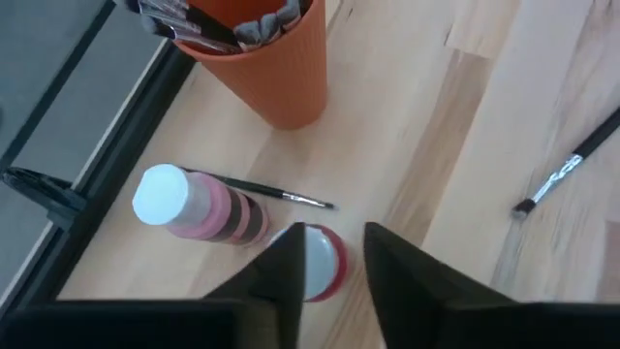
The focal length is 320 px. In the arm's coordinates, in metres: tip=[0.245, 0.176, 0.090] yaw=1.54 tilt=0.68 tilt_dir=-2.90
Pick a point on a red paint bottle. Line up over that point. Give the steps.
Red paint bottle: at (323, 264)
Going straight down, the gripper lands at: (361, 253)
Offset right in the image ≈ -0.007 m
Offset up in the image ≈ -0.011 m
Image right, in the arm's axes = (cos(yaw), sin(yaw)) = (cos(1.54), sin(1.54)) = (0.031, 1.000)
Image up, in the arm's axes = (-sin(yaw), cos(yaw)) = (-1.000, 0.031)
Move = offset right × image right + offset up × image up = -0.007 × (0.031, 1.000) + (-0.011) × (-1.000, 0.031) = (0.011, -0.007) m
New position = tip + move = (0.245, 0.176) + (0.011, -0.007) = (0.256, 0.169) m
Length of the move = √(0.011² + (-0.007)²) = 0.013 m
Lined up to begin with (within 0.02 m)? 0.013 < 0.02, so yes
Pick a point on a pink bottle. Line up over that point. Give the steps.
Pink bottle: at (199, 203)
Going straight down, the gripper lands at: (361, 253)
Offset right in the image ≈ -0.063 m
Offset up in the image ≈ 0.015 m
Image right, in the arm's axes = (cos(yaw), sin(yaw)) = (cos(1.54), sin(1.54)) = (0.031, 1.000)
Image up, in the arm's axes = (-sin(yaw), cos(yaw)) = (-1.000, 0.031)
Move = offset right × image right + offset up × image up = -0.063 × (0.031, 1.000) + 0.015 × (-1.000, 0.031) = (-0.017, -0.063) m
New position = tip + move = (0.245, 0.176) + (-0.017, -0.063) = (0.228, 0.113) m
Length of the move = √((-0.017)² + (-0.063)²) = 0.065 m
Lined up to begin with (within 0.02 m)? 0.065 ≥ 0.02, so no
